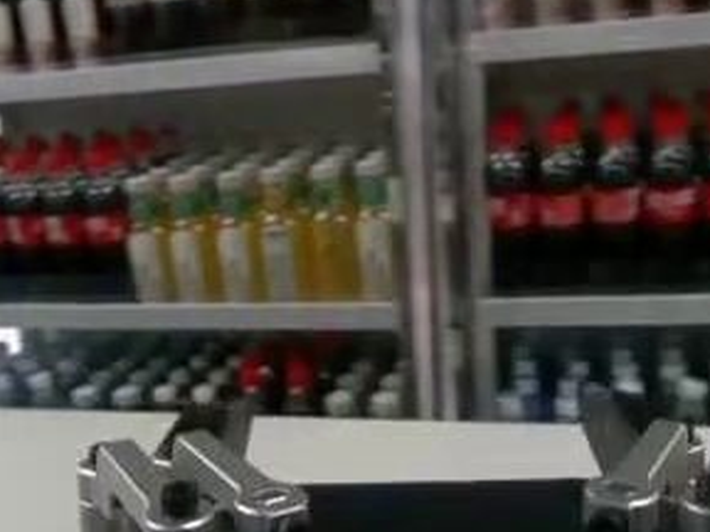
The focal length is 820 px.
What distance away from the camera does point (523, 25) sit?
1075 mm

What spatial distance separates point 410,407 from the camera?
3.655 ft

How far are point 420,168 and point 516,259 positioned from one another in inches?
8.55

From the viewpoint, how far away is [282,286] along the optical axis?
47.56 inches

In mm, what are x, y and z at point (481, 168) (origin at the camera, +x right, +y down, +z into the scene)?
(179, -137, 1132)

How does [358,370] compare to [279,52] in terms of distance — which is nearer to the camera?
[279,52]

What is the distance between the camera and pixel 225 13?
3.918ft

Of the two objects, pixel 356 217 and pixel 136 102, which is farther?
pixel 136 102

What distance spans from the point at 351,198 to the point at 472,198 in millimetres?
179

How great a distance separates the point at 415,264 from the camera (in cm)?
103.1

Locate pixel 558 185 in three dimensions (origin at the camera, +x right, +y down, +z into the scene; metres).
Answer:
(0.271, -0.107, 1.070)

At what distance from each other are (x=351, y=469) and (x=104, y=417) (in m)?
0.238

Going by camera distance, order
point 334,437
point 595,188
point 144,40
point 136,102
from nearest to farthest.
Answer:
point 334,437 → point 595,188 → point 144,40 → point 136,102

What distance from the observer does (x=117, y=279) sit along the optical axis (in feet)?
4.281

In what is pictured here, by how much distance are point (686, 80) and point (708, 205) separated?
34.4cm

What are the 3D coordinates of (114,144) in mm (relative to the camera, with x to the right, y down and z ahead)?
(-409, -210, 1415)

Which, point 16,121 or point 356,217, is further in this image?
point 16,121

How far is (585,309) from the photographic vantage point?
106.9 centimetres

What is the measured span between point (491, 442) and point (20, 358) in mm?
1194

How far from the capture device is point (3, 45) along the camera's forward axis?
1.294m

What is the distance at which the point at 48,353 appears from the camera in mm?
1510

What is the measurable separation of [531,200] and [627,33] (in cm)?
24.7

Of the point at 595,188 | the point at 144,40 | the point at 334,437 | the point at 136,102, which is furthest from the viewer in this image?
the point at 136,102
